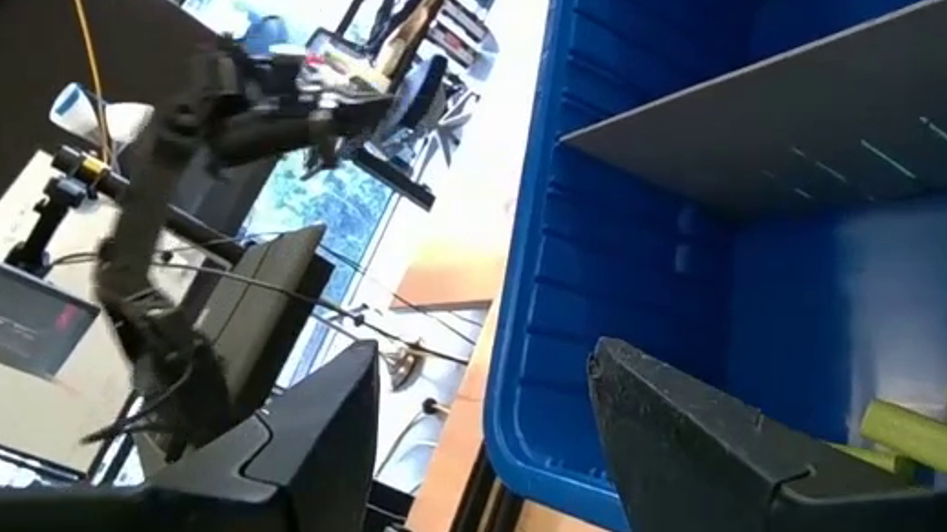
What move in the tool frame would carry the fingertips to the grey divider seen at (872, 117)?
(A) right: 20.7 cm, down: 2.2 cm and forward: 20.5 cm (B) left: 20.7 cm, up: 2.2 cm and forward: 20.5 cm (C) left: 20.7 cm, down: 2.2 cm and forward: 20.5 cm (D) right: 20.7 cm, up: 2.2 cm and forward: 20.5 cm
D
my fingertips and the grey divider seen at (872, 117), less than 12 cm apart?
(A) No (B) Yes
A
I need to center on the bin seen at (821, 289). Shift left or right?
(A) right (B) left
A
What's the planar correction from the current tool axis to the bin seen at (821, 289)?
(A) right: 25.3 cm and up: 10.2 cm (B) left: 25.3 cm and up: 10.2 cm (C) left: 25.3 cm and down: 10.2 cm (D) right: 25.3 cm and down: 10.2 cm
D
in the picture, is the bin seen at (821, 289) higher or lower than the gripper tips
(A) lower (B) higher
B
